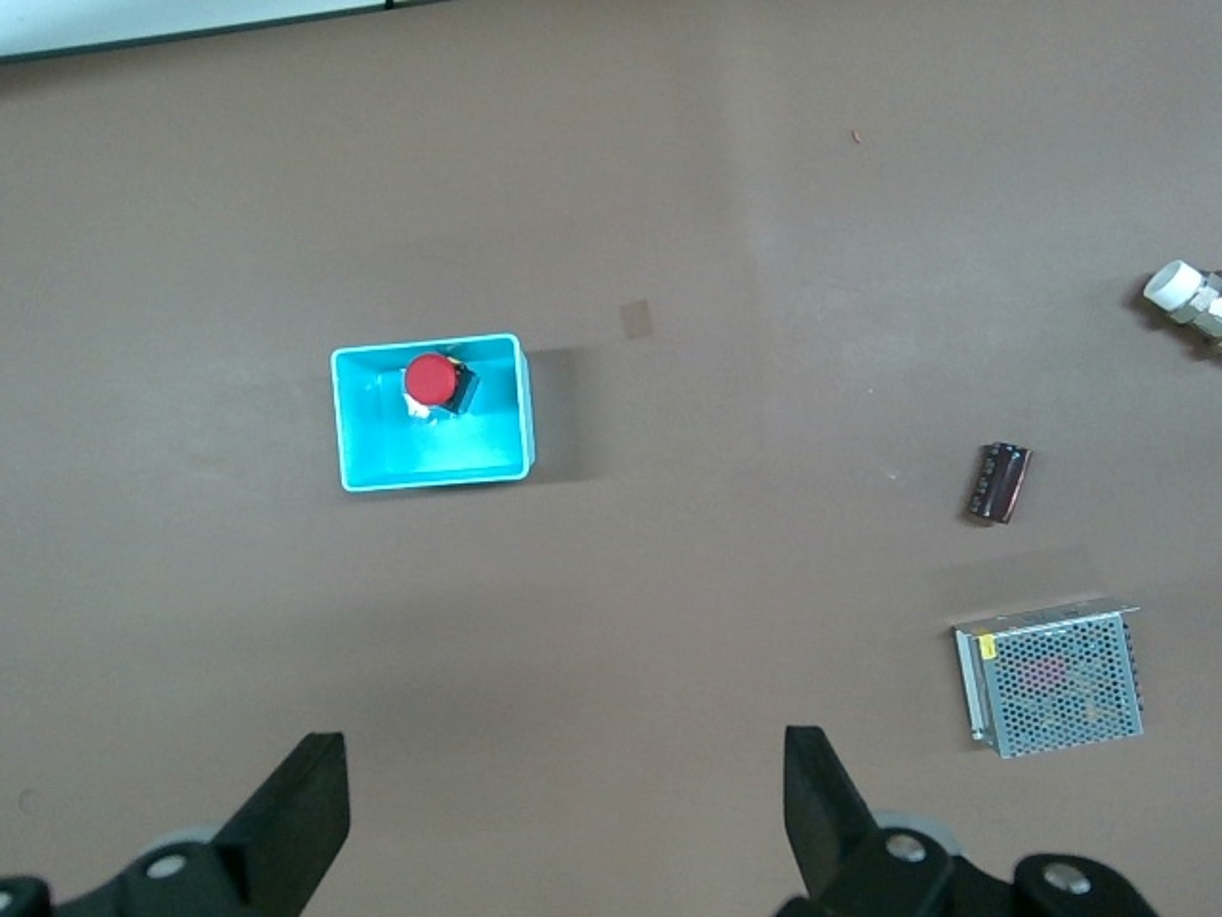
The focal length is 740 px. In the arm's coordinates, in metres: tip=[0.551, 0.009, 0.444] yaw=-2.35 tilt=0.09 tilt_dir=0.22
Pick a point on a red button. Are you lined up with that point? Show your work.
Red button: pixel (430, 381)
Where the gripper would land: (645, 518)
Offset right in the picture ~ -0.153 m
Offset up in the picture ~ 0.112 m
Picture right, in the arm's axes = (cos(yaw), sin(yaw)) = (cos(-2.35), sin(-2.35)) = (-0.703, -0.711)
Picture up, in the arm's axes = (-sin(yaw), cos(yaw)) = (0.711, -0.703)
Move = offset right * picture right + offset up * picture up = -0.153 * (-0.703, -0.711) + 0.112 * (0.711, -0.703) = (0.187, 0.030) m
Goal = tip + move = (0.551, 0.009) + (0.187, 0.030) = (0.738, 0.039) m
Length of the move = sqrt(0.187**2 + 0.030**2) = 0.189 m
Lined up (within 0.02 m)? 0.189 >= 0.02, so no
